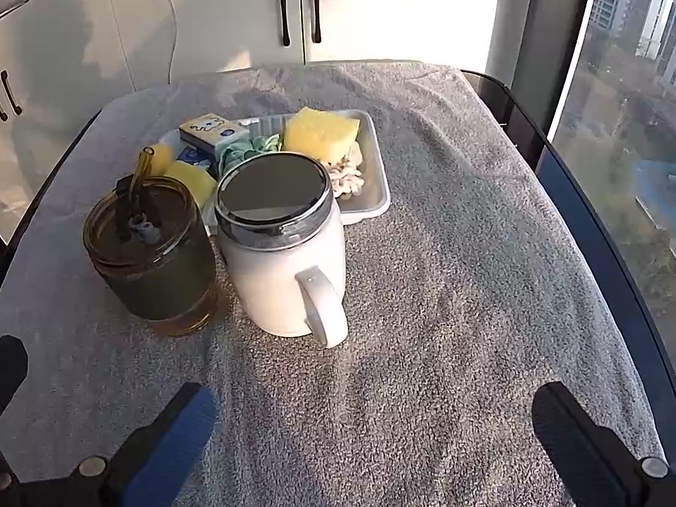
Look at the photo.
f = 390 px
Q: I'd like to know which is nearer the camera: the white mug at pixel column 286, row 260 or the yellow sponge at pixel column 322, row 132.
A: The white mug
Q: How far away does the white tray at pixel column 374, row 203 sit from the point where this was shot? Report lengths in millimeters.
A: Approx. 357 mm
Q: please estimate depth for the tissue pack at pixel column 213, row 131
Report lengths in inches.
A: Approx. 15.3 in
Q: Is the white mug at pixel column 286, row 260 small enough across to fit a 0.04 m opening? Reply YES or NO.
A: NO
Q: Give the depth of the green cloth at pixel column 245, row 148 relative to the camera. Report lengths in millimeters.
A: Approx. 381 mm
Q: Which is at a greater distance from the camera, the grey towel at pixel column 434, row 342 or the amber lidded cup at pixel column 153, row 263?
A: The grey towel
